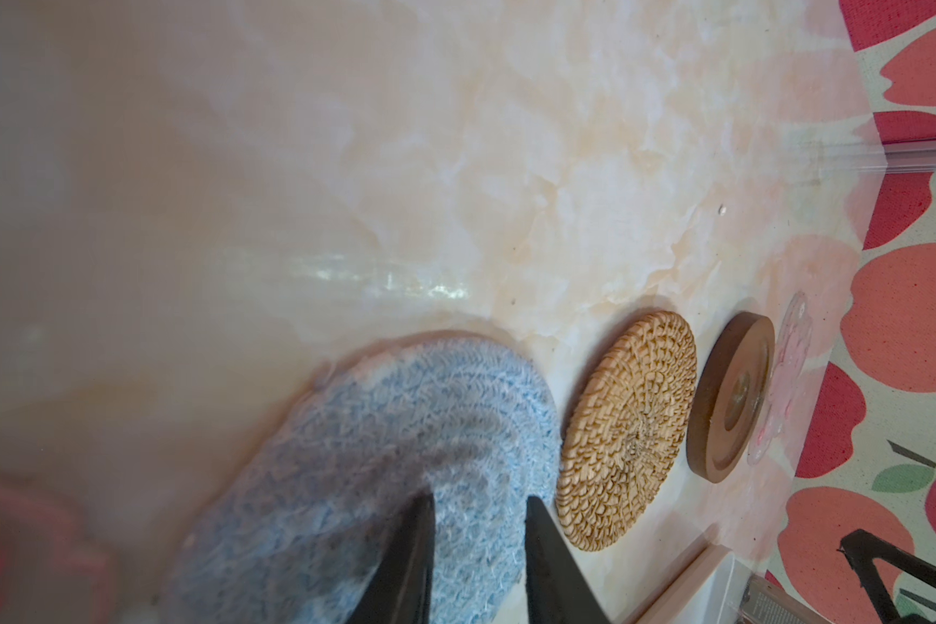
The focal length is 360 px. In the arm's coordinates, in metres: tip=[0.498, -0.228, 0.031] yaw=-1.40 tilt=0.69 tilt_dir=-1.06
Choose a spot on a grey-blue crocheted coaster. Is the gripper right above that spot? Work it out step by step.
Grey-blue crocheted coaster: at (440, 416)
Where the gripper would land: (451, 481)
Error right in the image ≈ -0.002 m
Error up in the image ≈ 0.020 m
Image right, in the arm's axes = (cos(yaw), sin(yaw)) = (cos(-1.40), sin(-1.40)) = (0.170, -0.985)
Image up, in the arm's axes = (-sin(yaw), cos(yaw)) = (0.985, 0.170)
Move = error right * image right + error up * image up = -0.002 * (0.170, -0.985) + 0.020 * (0.985, 0.170) = (0.019, 0.005) m
Target = tip + move = (0.498, -0.228) + (0.019, 0.005) = (0.517, -0.223) m
Distance to move = sqrt(0.019^2 + 0.005^2) = 0.01965 m
Lined up (within 0.02 m)? 0.01965 < 0.02, so yes
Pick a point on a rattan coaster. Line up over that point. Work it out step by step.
Rattan coaster: at (628, 426)
Where the gripper would land: (451, 481)
Error right in the image ≈ 0.092 m
Error up in the image ≈ -0.017 m, after correcting for the viewing angle (in raw pixels, the point is above the landing spot)
Image right, in the arm's axes = (cos(yaw), sin(yaw)) = (cos(-1.40), sin(-1.40)) = (0.170, -0.985)
Image up, in the arm's axes = (-sin(yaw), cos(yaw)) = (0.985, 0.170)
Move = error right * image right + error up * image up = 0.092 * (0.170, -0.985) + (-0.017) * (0.985, 0.170) = (-0.001, -0.094) m
Target = tip + move = (0.498, -0.228) + (-0.001, -0.094) = (0.497, -0.322) m
Distance to move = sqrt((-0.001)^2 + (-0.094)^2) = 0.094 m
Lined up before moving (within 0.02 m)? 0.094 >= 0.02, so no
